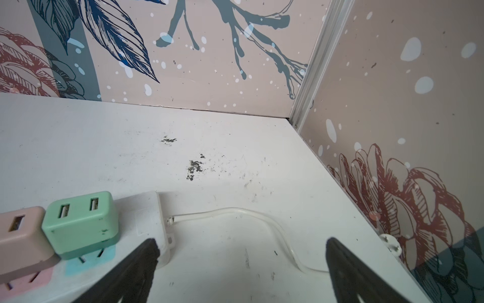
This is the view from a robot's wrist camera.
Prompt: how far do I still have to push forward to be even with the teal plug
Measure in cm.
Response: 3 centimeters

Prompt: The teal plug left of the gripper? Answer yes or no.
Response: yes

Prompt: Would you say the white power strip seen at column 142, row 222 is left or right of the gripper?
Response: left

